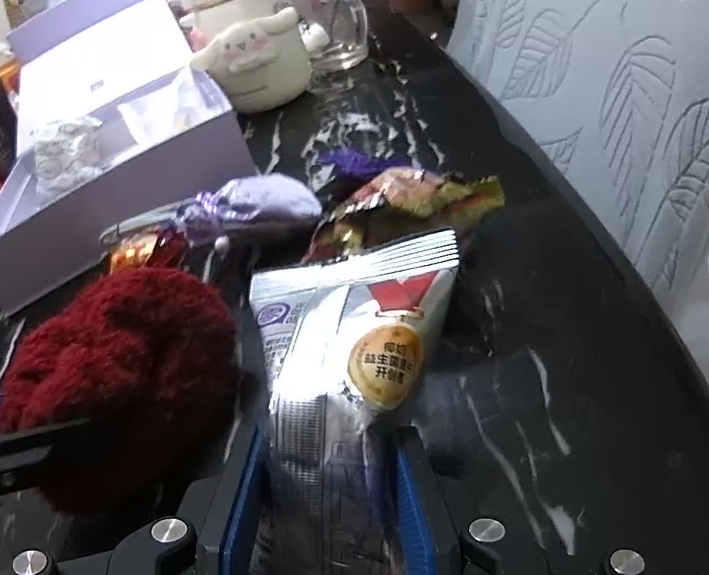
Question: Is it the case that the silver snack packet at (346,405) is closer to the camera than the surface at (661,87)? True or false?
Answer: true

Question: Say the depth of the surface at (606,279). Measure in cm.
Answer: roughly 19 centimeters

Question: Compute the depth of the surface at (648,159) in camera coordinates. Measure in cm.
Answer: roughly 31 centimeters

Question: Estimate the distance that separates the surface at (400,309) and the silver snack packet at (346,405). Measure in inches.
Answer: roughly 1 inch

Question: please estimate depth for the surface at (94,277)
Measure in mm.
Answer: roughly 291 millimeters

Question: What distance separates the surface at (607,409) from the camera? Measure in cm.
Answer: roughly 15 centimeters

